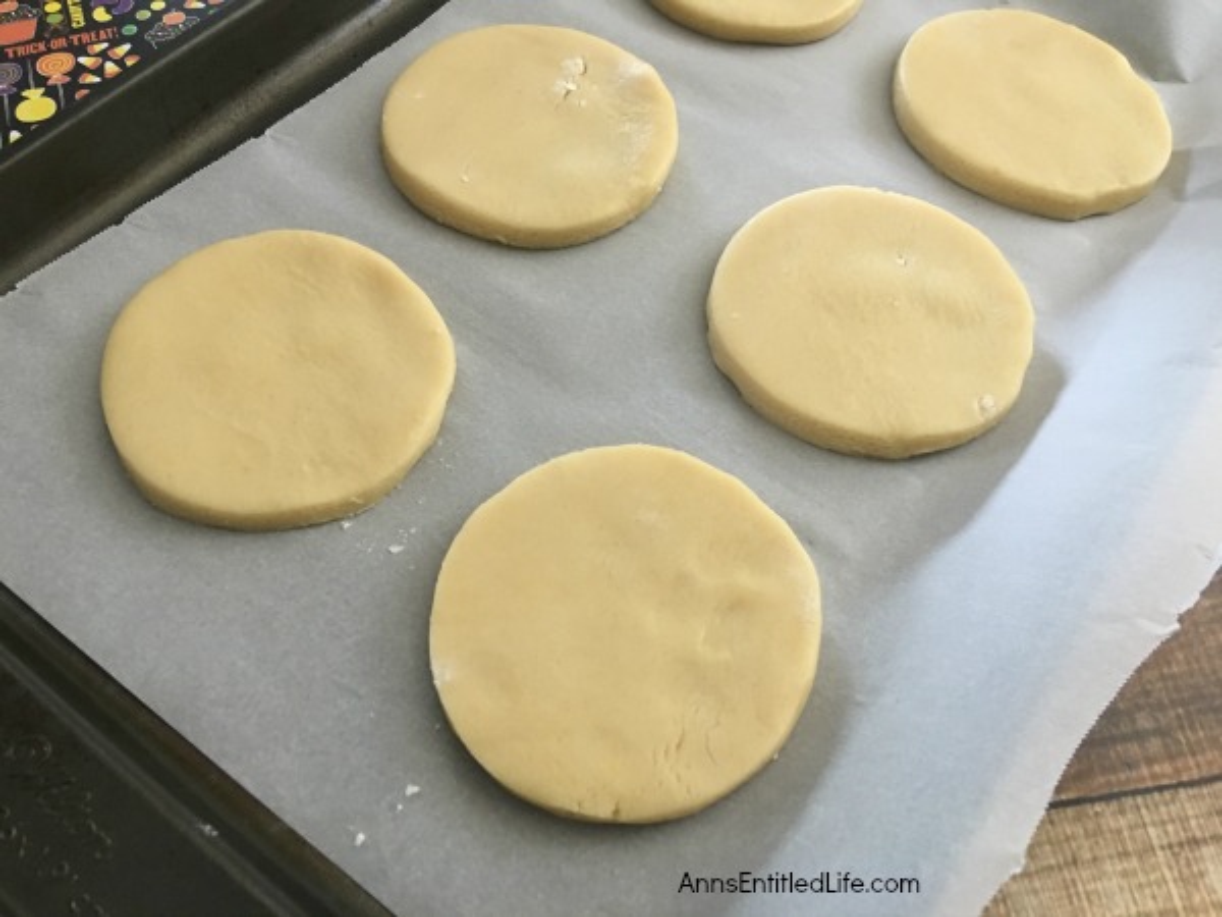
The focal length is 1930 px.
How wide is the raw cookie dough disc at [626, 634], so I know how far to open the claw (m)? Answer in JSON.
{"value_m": 0.074}
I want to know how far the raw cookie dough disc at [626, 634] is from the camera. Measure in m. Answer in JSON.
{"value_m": 0.368}
